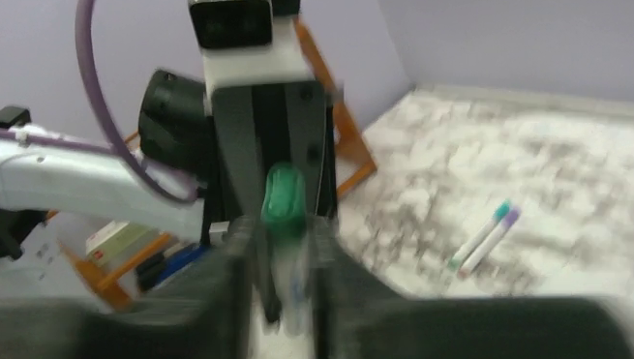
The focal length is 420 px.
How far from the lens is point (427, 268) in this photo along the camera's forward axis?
1.808 feet

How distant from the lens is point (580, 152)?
580mm

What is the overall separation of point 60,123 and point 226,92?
60.7cm

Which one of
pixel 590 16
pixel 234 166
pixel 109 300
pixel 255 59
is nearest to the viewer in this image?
pixel 109 300

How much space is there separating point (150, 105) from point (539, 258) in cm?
44.6

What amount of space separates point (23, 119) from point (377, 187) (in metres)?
0.52

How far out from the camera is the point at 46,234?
0.41 m

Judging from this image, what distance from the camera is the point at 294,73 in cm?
22.4

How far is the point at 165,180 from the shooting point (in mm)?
331

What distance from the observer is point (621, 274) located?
0.43m

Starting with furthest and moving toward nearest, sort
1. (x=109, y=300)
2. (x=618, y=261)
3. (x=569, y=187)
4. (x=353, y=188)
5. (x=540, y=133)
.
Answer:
(x=353, y=188) → (x=540, y=133) → (x=569, y=187) → (x=618, y=261) → (x=109, y=300)

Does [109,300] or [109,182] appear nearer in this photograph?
[109,300]

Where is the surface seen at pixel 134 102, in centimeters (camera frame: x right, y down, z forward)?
(-32.6, -13.8, 73.1)

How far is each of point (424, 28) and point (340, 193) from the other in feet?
1.27

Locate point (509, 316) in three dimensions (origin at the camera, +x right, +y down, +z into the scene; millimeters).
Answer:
(18, 13, 39)

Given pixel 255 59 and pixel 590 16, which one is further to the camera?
pixel 590 16

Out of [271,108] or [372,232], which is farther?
[372,232]

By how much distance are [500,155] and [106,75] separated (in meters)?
0.66

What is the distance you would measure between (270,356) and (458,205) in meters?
0.34

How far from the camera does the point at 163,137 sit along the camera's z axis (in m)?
0.30

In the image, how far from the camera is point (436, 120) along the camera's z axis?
79.8 cm

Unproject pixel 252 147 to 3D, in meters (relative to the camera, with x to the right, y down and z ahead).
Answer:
(-0.033, -0.016, 0.209)

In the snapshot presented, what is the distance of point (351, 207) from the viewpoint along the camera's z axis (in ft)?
2.40
